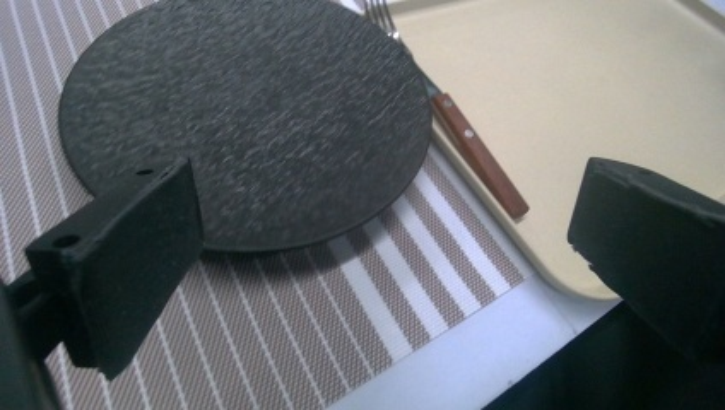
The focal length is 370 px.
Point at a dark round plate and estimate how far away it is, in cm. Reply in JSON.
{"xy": [267, 89], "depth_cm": 23.5}
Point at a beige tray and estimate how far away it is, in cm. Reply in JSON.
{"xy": [582, 81], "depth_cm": 30.8}
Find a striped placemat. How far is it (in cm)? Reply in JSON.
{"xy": [286, 325], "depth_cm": 17.6}
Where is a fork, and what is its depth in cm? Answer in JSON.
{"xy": [462, 135], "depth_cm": 23.9}
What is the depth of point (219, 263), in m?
0.186
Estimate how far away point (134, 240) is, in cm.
6.5
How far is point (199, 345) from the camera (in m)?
0.166
